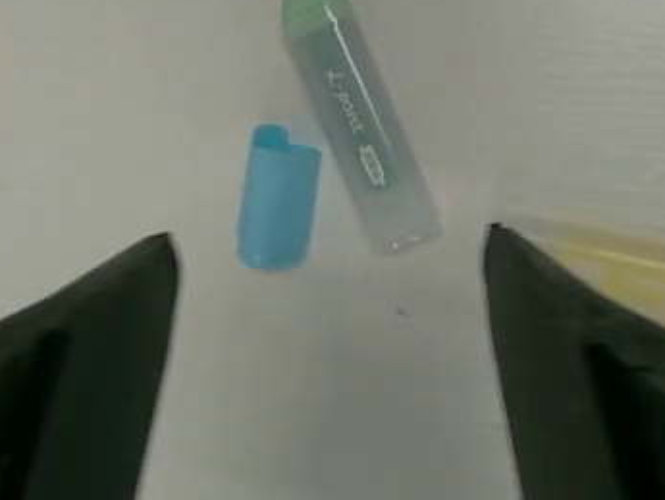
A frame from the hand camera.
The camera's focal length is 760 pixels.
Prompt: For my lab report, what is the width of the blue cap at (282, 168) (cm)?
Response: 2

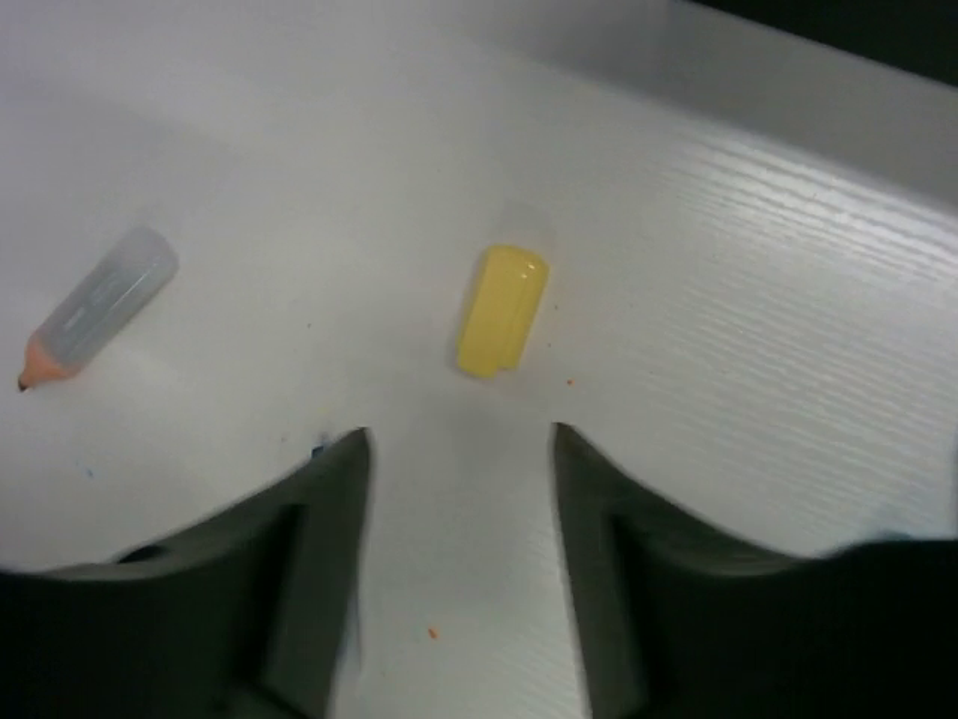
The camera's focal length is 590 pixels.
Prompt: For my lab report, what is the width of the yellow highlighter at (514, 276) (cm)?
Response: 2

